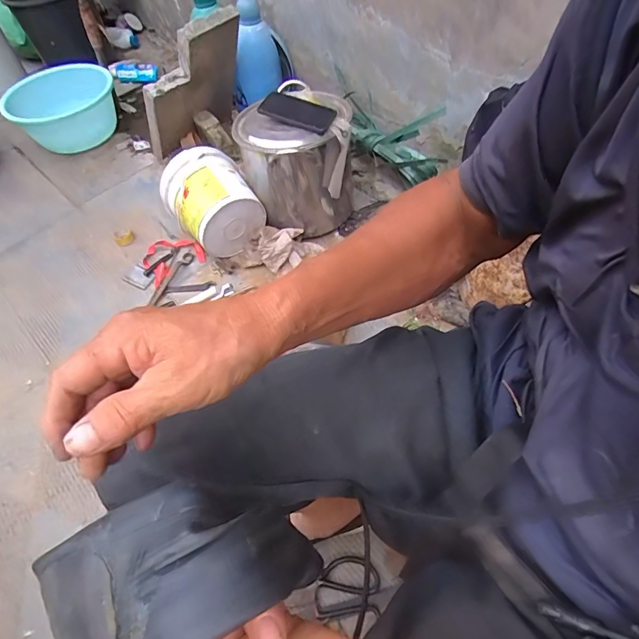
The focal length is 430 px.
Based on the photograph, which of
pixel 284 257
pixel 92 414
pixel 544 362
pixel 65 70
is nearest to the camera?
pixel 92 414

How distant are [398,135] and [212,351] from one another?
3.147 feet

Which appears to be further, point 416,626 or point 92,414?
point 416,626

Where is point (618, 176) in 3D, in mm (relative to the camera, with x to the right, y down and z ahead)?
(142, -68, 204)

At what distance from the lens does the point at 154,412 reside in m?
0.219

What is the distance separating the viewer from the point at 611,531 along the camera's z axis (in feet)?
0.800

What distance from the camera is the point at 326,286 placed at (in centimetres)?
27.7

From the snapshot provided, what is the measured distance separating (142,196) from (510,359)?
1.162 metres

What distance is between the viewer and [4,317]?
102.1cm

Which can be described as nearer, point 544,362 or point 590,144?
point 590,144

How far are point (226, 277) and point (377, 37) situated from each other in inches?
26.71

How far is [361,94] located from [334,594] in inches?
44.53

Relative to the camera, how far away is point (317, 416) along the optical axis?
35.3 centimetres

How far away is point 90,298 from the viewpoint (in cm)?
104.3

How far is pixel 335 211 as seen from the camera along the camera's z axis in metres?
1.120

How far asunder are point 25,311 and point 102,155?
62.9 cm

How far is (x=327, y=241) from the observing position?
1.087 metres

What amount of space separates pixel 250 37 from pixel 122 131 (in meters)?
0.566

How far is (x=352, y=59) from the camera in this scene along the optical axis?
45.55 inches

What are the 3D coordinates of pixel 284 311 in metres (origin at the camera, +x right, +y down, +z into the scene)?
(-0.021, -0.005, 0.255)

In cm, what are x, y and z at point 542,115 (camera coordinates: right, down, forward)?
(13.3, -12.2, 25.6)

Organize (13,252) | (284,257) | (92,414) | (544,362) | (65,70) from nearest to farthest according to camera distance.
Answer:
(92,414) < (544,362) < (284,257) < (13,252) < (65,70)

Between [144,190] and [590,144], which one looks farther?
[144,190]
